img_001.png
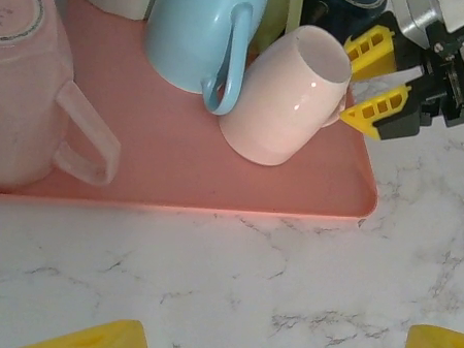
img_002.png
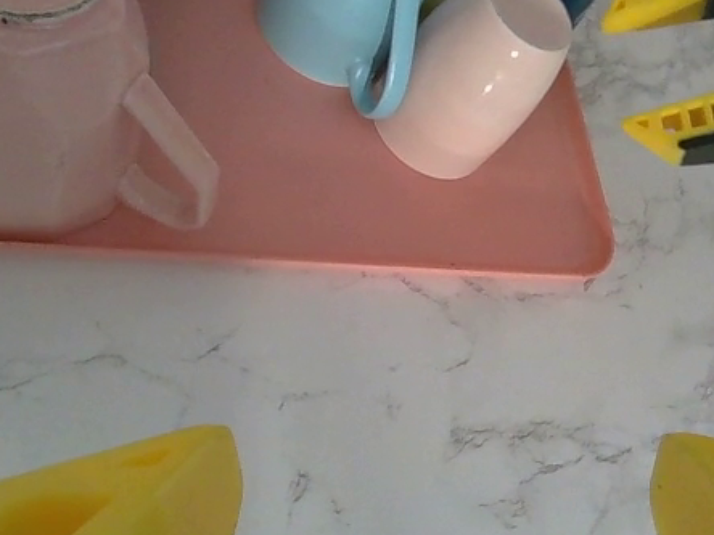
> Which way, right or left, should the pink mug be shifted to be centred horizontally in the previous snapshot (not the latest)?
Right.
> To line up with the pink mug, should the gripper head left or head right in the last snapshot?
Right.
